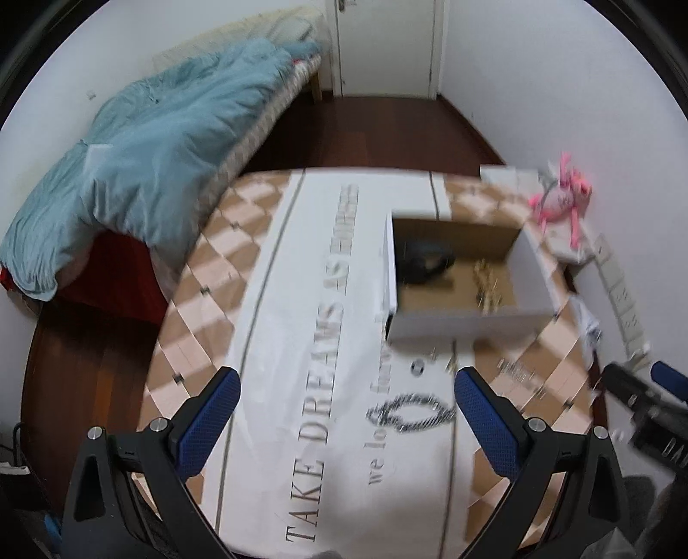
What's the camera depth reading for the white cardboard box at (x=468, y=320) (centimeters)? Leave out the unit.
22.4
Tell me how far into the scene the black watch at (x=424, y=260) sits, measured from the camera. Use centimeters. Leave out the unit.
27.8
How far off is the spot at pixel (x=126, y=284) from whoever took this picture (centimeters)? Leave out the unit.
44.1
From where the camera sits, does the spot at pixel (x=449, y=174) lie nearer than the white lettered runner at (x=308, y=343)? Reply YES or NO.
NO
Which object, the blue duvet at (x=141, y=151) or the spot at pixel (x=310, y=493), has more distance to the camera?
blue duvet at (x=141, y=151)
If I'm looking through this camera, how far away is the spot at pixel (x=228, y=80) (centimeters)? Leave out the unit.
59.0
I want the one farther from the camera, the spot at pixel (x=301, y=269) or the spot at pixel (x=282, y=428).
spot at pixel (x=301, y=269)
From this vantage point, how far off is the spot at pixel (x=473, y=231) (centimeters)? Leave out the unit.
28.6
